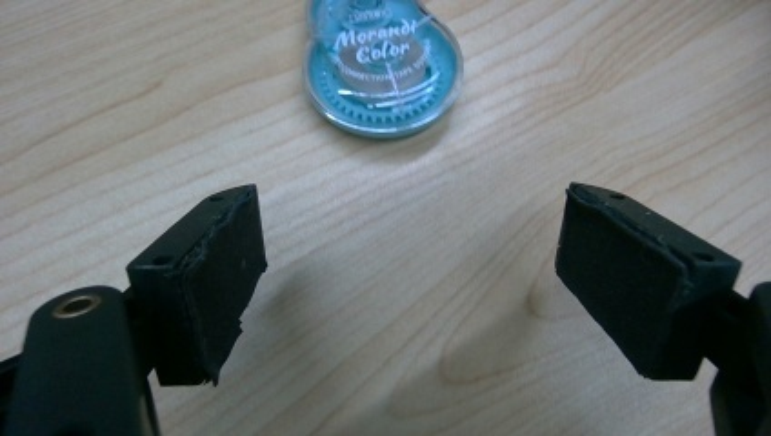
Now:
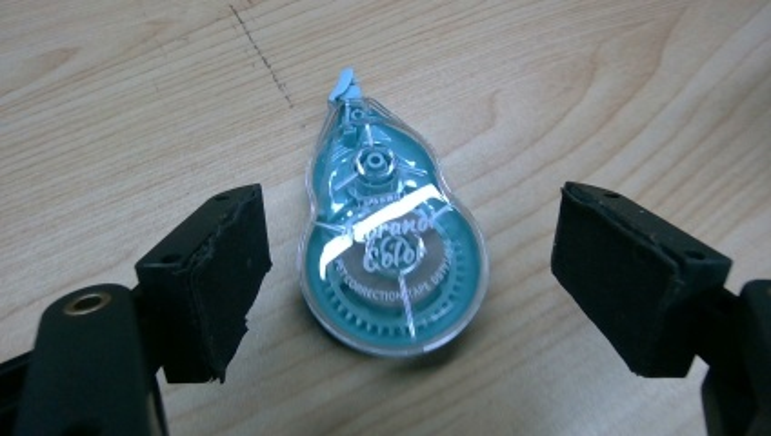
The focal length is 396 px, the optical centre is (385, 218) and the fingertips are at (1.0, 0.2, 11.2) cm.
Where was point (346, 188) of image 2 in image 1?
[340, 10]
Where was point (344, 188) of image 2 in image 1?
[338, 7]
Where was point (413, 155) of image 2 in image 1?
out of view
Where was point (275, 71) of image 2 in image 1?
out of view
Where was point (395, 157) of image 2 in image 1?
out of view
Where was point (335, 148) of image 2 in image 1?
out of view
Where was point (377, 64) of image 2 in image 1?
out of view
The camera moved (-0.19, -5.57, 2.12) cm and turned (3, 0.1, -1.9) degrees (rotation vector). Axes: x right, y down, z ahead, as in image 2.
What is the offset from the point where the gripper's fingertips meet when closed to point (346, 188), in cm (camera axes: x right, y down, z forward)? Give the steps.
Match in image 1: (340, 10)
Lens distortion: small
With the camera's turn undone = (340, 10) rotated by (-3, -0.1, 1.9) degrees = (347, 34)
Disparity in y = 34 - 188 = -154 px
Pixels from centre = 34 - 218 = -184 px
Depth = (focal length × move down - pixels from centre × move ahead) / disparity = (396 × (-5.57) - (-184) × 2.12) / (-154) = (-2205.72 - (-390.08)) / (-154) = -1815.64 / (-154) = 11.8 cm
Right of the camera = (x - centre x) × depth / focal length = (346 - 385) × 11.8 / 396 = -1.2 cm
Down from the camera = (y - centre y) × depth / focal length = (188 - 218) × 11.8 / 396 = -0.9 cm
Offset = (right, down, depth) - fingertips = (-1.2, -0.9, 11.8) - (1.0, 0.2, 11.2) = (-2.2, -1.1, 0.6) cm
Between the fingers? maybe
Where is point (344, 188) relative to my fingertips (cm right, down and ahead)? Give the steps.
Match in image 1: (338, 7)
Lens distortion: small
With the camera's turn undone = (338, 7) rotated by (-3, -0.1, 1.9) degrees = (345, 31)
Disparity in y = 31 - 188 = -157 px
Pixels from centre = 31 - 218 = -187 px
Depth = (focal length × move down - pixels from centre × move ahead) / disparity = (396 × (-5.57) - (-187) × 2.12) / (-157) = (-2205.72 - (-396.44)) / (-157) = -1809.28 / (-157) = 11.5 cm
Right of the camera = (x - centre x) × depth / focal length = (344 - 385) × 11.5 / 396 = -1.2 cm
Down from the camera = (y - centre y) × depth / focal length = (188 - 218) × 11.5 / 396 = -0.9 cm
Offset = (right, down, depth) - fingertips = (-1.2, -0.9, 11.5) - (1.0, 0.2, 11.2) = (-2.2, -1.1, 0.3) cm
Between the fingers? maybe
